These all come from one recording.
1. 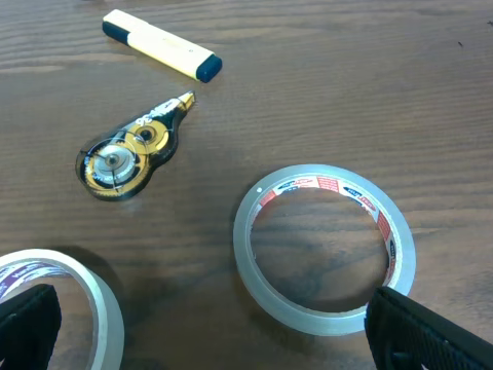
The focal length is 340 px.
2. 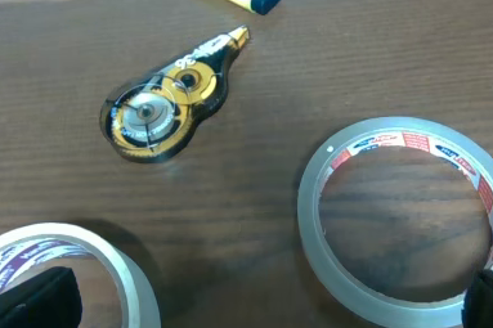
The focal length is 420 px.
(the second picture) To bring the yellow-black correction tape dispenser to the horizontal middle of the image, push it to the right.
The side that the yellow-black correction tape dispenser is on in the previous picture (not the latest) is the left.
